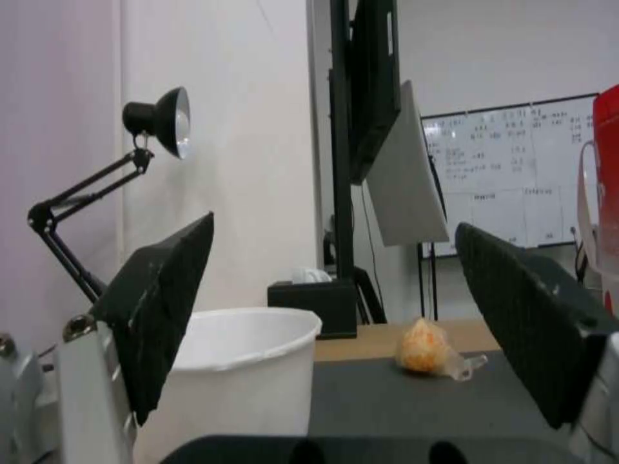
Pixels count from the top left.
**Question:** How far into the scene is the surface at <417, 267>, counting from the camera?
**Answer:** The surface at <417, 267> sits 2896 mm from the camera.

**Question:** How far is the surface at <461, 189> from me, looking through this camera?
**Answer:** Relative to the camera, the surface at <461, 189> sits at a depth of 2679 mm.

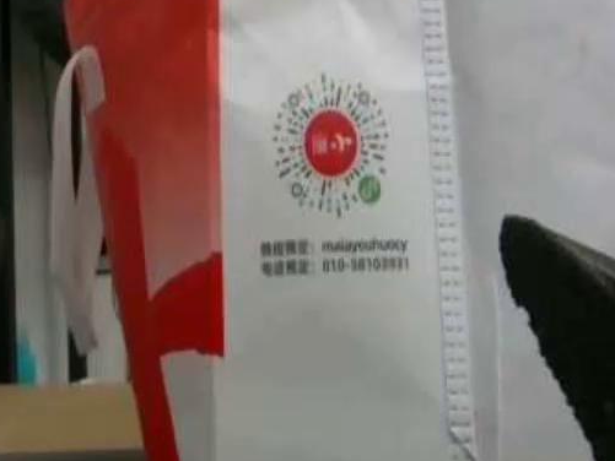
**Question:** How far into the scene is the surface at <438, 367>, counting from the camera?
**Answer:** The surface at <438, 367> sits 240 mm from the camera.

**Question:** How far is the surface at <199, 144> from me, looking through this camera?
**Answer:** Relative to the camera, the surface at <199, 144> sits at a depth of 250 mm.

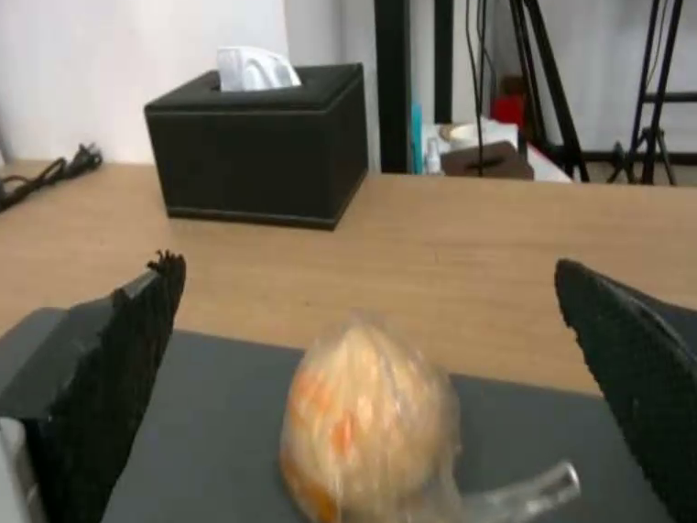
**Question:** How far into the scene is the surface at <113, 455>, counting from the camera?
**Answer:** The surface at <113, 455> sits 83 mm from the camera.

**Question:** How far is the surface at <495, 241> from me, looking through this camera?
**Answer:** Relative to the camera, the surface at <495, 241> sits at a depth of 383 mm.

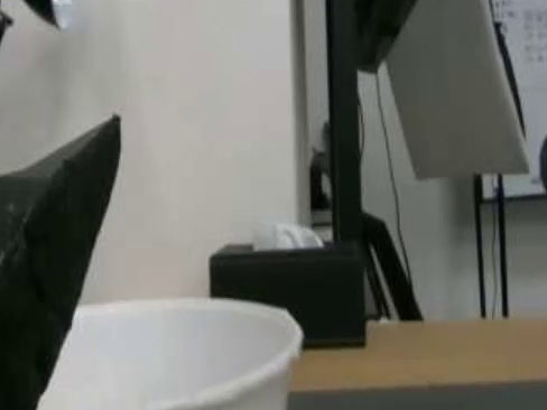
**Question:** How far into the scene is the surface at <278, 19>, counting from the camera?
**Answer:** The surface at <278, 19> sits 824 mm from the camera.

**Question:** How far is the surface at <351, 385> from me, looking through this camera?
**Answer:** Relative to the camera, the surface at <351, 385> sits at a depth of 571 mm.

